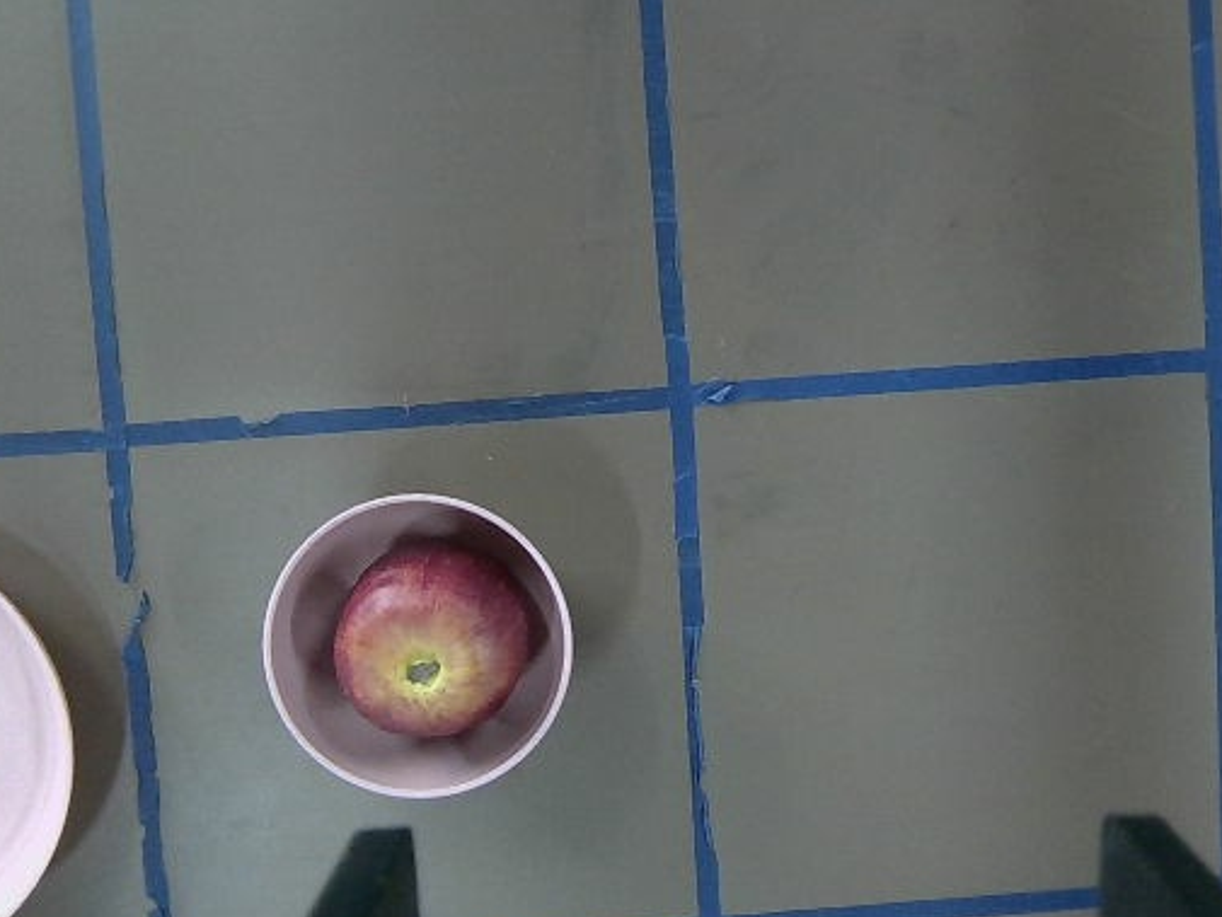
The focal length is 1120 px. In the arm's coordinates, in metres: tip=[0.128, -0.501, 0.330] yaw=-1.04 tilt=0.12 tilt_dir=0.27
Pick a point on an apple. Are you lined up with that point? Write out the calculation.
Apple: pixel (434, 632)
Where the gripper would land: (680, 583)
Offset right in the image ~ -0.094 m
Offset up in the image ~ -0.008 m
Image right, in the arm's axes = (cos(yaw), sin(yaw)) = (cos(-1.04), sin(-1.04)) = (0.506, -0.862)
Image up, in the arm's axes = (-sin(yaw), cos(yaw)) = (0.862, 0.506)
Move = offset right * image right + offset up * image up = -0.094 * (0.506, -0.862) + (-0.008) * (0.862, 0.506) = (-0.054, 0.077) m
Target = tip + move = (0.128, -0.501) + (-0.054, 0.077) = (0.074, -0.424) m
Distance to move = sqrt((-0.054)**2 + 0.077**2) = 0.094 m
Lined up (within 0.02 m)? 0.094 >= 0.02, so no
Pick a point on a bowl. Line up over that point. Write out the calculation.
Bowl: pixel (390, 765)
Where the gripper would land: (680, 583)
Offset right in the image ~ -0.119 m
Offset up in the image ~ -0.067 m
Image right, in the arm's axes = (cos(yaw), sin(yaw)) = (cos(-1.04), sin(-1.04)) = (0.506, -0.862)
Image up, in the arm's axes = (-sin(yaw), cos(yaw)) = (0.862, 0.506)
Move = offset right * image right + offset up * image up = -0.119 * (0.506, -0.862) + (-0.067) * (0.862, 0.506) = (-0.118, 0.069) m
Target = tip + move = (0.128, -0.501) + (-0.118, 0.069) = (0.010, -0.432) m
Distance to move = sqrt((-0.118)**2 + 0.069**2) = 0.137 m
Lined up before moving (within 0.02 m)? 0.137 >= 0.02, so no
